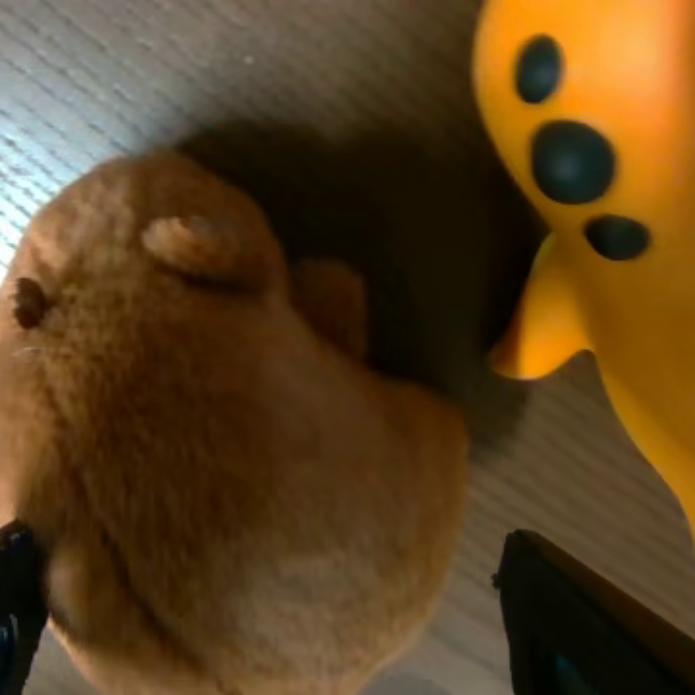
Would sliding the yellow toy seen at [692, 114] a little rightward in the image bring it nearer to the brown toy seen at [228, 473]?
no
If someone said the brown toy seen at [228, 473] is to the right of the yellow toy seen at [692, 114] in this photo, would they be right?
no
